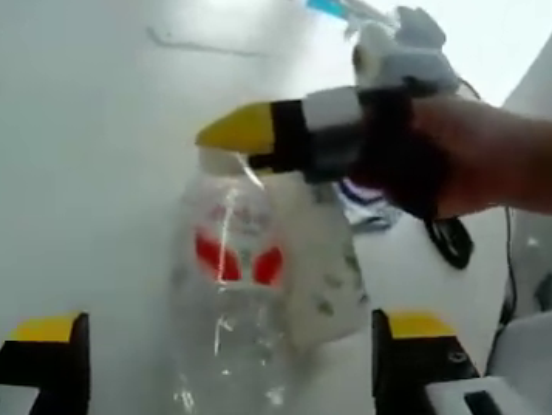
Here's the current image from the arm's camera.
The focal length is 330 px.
Of the white table at column 5, row 137 and pixel column 288, row 34, is the latter farther from the camera? Reply YES or NO.
Answer:
YES
Compare pixel column 25, row 27 with pixel column 231, row 8: which one is closer to the camera?
Answer:
pixel column 25, row 27
As seen in the photo, which lies farther from the camera: pixel column 422, row 0 or pixel column 399, row 267?
Answer:
pixel column 422, row 0
Range to pixel column 152, row 217 (centimeters)? Number only.
Answer:
22.0
Distance of pixel column 166, row 202 from the lens (centimeters)? Number only.
Answer:
23.5
